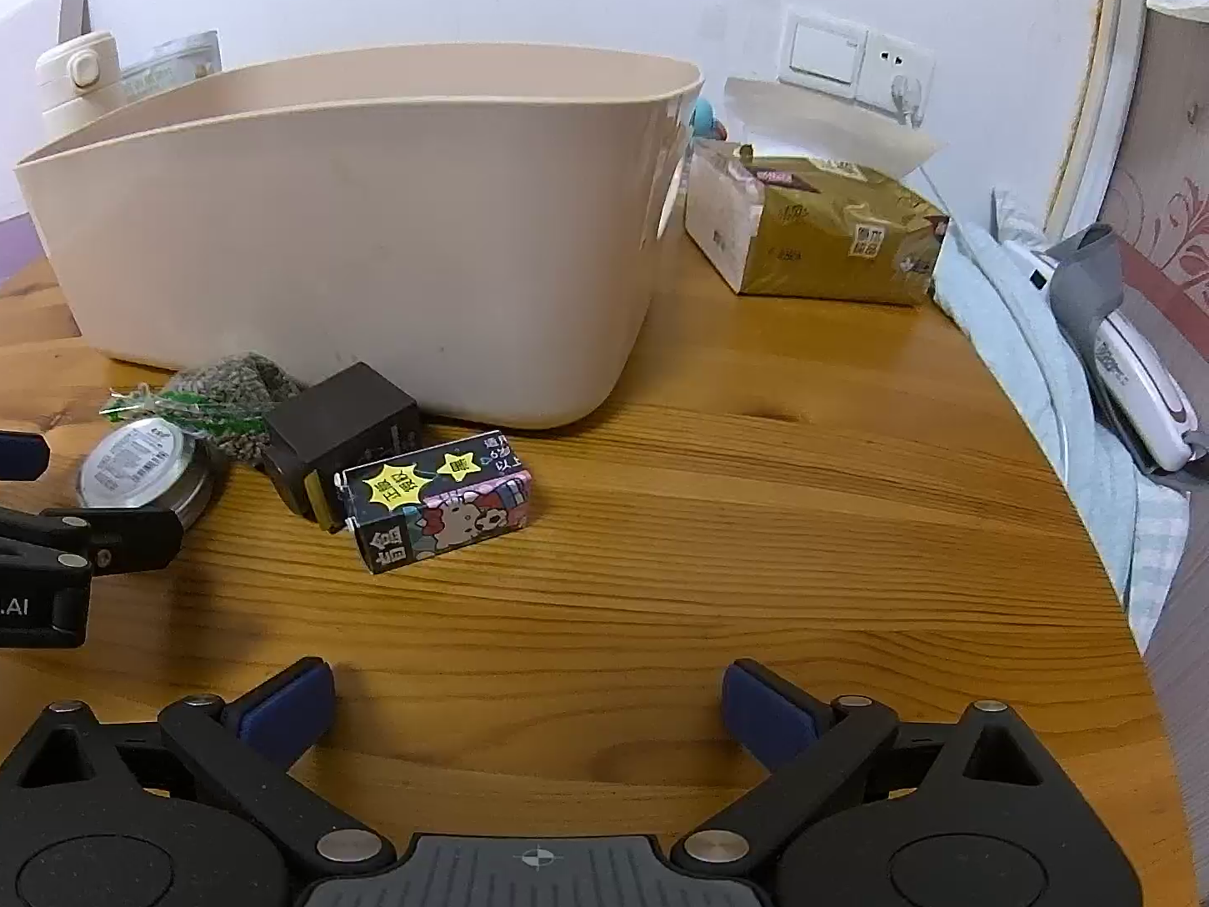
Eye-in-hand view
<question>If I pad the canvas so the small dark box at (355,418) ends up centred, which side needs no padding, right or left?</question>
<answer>right</answer>
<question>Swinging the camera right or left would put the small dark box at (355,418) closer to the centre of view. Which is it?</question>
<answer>left</answer>
